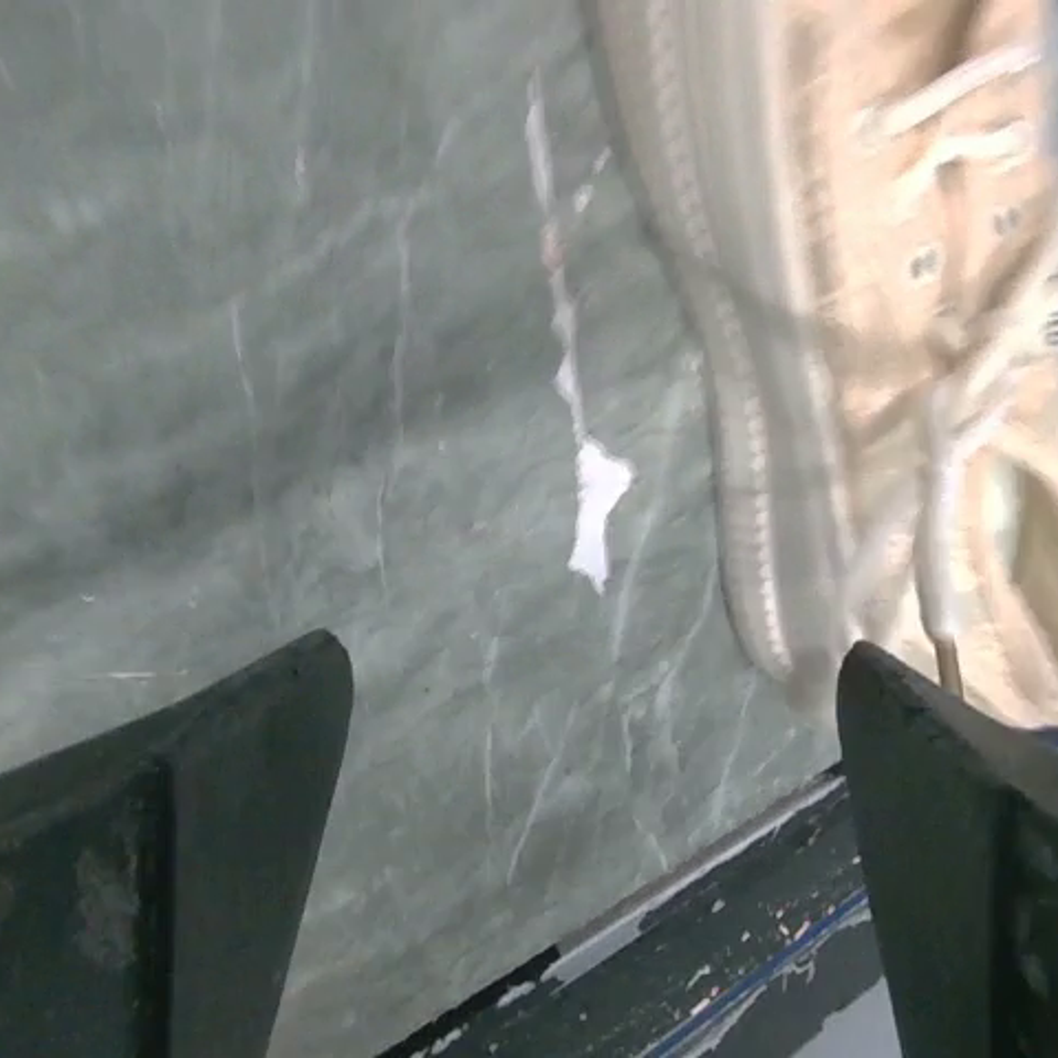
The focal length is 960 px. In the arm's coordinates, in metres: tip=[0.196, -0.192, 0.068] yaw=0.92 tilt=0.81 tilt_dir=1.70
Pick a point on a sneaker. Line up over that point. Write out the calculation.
Sneaker: at (829, 120)
Where the gripper would land: (413, 528)
Offset right in the image ≈ 0.063 m
Offset up in the image ≈ 0.079 m
Image right, in the arm's axes = (cos(yaw), sin(yaw)) = (cos(0.92), sin(0.92)) = (0.606, 0.796)
Image up, in the arm's axes = (-sin(yaw), cos(yaw)) = (-0.796, 0.606)
Move = offset right × image right + offset up × image up = 0.063 × (0.606, 0.796) + 0.079 × (-0.796, 0.606) = (-0.025, 0.098) m
Target = tip + move = (0.196, -0.192) + (-0.025, 0.098) = (0.171, -0.094) m
Length of the move = √((-0.025)² + 0.098²) = 0.101 m
Lined up before moving (within 0.02 m)? 0.101 ≥ 0.02, so no
